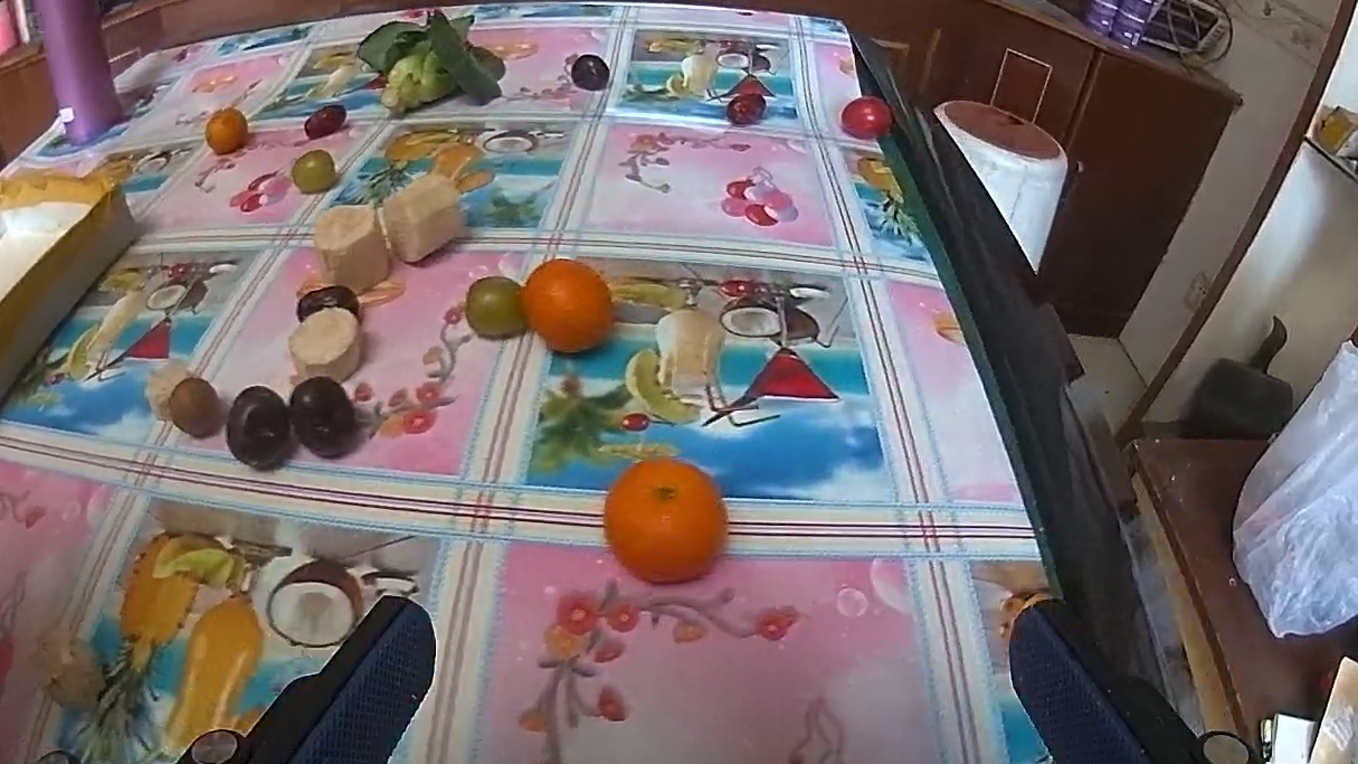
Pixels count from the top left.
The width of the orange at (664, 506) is 3.4 centimetres.
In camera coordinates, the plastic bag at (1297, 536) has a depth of 59.3 centimetres.
